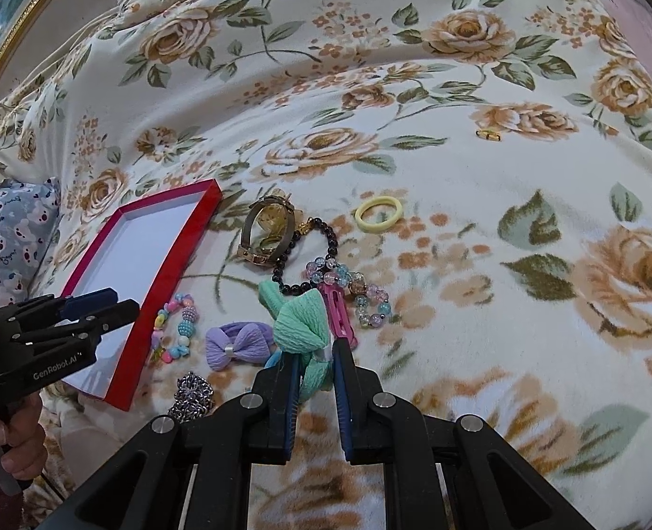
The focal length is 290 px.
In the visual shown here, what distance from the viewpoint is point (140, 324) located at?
0.208 metres

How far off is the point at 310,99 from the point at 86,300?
17.31 inches

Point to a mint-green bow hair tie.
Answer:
[300, 328]

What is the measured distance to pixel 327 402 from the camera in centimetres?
14.0

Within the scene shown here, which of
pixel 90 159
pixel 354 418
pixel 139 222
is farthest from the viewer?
pixel 90 159

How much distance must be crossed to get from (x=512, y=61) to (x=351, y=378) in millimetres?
597

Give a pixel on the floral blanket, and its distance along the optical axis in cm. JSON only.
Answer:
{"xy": [448, 252], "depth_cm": 18.9}

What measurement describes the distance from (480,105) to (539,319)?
0.318 m

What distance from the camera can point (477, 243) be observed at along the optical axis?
0.185 m

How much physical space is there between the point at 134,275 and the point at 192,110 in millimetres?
379

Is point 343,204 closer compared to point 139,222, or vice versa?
point 343,204

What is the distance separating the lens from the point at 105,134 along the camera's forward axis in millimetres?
473

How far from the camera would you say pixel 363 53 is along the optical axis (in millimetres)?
430

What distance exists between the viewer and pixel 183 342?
0.205 metres

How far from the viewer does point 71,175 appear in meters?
0.511

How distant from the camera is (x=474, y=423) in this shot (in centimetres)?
6.5

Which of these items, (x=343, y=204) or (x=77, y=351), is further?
(x=343, y=204)

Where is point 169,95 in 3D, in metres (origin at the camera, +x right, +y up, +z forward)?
(-0.318, 0.354, 0.460)

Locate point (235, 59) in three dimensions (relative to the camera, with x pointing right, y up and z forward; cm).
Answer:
(-17.0, 40.3, 44.1)
